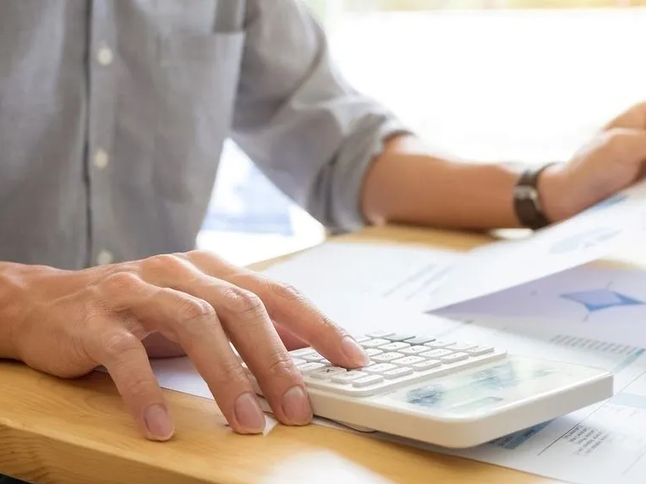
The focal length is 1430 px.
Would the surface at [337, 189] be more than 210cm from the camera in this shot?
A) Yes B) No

B

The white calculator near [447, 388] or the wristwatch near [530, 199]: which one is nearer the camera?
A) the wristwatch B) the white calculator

B

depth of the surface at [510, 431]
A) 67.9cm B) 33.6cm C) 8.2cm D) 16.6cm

A

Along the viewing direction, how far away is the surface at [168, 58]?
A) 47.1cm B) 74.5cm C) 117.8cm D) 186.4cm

C

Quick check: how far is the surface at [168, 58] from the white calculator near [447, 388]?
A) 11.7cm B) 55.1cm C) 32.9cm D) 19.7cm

B

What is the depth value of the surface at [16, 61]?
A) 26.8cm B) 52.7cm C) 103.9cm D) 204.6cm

C

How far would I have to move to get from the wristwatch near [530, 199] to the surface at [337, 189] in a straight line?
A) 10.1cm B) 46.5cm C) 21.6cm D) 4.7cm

C

